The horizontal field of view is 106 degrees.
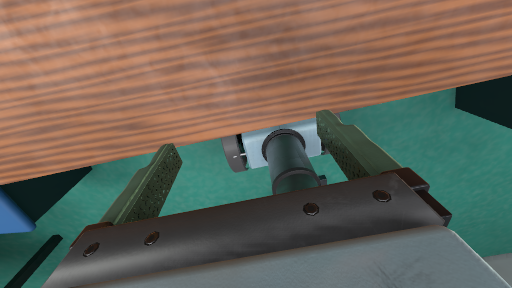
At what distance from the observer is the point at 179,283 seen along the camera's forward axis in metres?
0.05

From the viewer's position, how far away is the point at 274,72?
307 millimetres

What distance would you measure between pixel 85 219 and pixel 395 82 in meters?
2.15

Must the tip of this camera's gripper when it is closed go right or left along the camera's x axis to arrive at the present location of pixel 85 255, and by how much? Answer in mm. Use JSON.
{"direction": "left", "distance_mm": 45}

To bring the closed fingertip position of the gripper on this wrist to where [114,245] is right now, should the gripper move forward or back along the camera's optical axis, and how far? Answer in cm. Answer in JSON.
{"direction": "back", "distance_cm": 9.0}

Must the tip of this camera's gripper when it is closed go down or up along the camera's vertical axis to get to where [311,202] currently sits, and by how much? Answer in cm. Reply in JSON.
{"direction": "down", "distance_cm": 2.3}

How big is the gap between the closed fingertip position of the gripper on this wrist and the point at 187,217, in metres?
0.09

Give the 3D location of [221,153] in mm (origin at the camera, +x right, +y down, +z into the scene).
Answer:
(-232, 64, 1307)

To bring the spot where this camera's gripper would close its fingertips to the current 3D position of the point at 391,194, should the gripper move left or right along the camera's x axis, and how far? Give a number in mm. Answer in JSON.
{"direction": "right", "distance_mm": 48}

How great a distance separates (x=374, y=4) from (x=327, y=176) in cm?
132.5

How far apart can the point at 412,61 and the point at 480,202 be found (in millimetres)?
2316

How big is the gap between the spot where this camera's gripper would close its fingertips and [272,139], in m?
0.67

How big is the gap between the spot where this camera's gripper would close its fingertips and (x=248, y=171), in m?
1.26

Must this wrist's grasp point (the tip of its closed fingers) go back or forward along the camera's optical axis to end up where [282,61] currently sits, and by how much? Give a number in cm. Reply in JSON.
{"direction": "forward", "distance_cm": 14.6}

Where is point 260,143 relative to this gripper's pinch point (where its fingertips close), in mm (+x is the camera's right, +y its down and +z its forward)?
(28, 2, 698)

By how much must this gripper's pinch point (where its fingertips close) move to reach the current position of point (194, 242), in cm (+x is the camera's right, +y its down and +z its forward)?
(-1.0, 3.3, -9.6)

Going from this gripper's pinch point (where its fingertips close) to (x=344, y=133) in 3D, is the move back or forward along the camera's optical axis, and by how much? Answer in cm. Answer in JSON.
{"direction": "back", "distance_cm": 4.3}

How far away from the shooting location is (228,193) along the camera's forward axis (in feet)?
4.92

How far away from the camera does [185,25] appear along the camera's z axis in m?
0.27

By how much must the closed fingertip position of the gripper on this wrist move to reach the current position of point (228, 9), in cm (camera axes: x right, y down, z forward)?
(-2.9, -17.7, 10.9)
